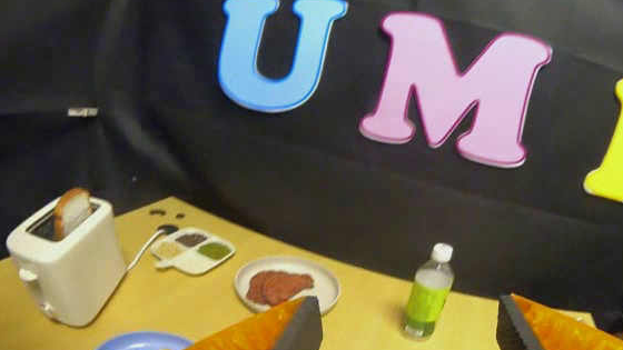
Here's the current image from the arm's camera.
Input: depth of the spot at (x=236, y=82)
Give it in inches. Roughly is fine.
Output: 34
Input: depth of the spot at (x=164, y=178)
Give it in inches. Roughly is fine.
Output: 43
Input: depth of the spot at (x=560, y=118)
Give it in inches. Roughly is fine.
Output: 23
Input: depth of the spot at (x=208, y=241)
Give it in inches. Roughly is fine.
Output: 32
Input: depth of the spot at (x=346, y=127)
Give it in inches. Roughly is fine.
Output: 31
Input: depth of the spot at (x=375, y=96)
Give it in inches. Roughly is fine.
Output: 29
